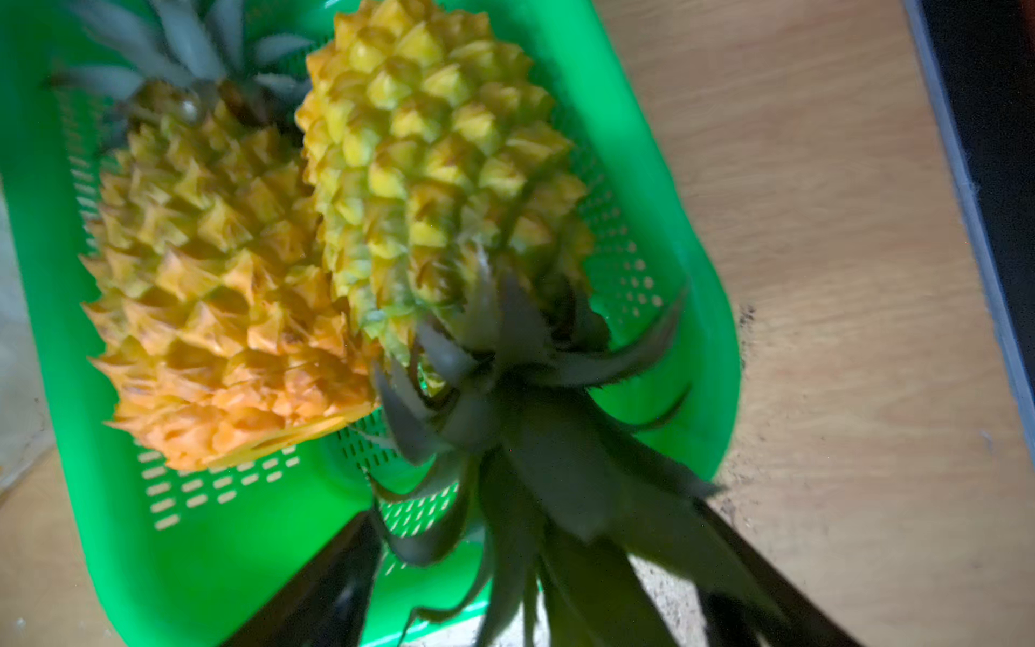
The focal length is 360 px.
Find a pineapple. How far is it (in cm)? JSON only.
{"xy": [436, 153], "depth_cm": 9.9}
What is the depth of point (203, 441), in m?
0.132
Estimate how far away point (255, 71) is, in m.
0.195
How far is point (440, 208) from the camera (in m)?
0.094
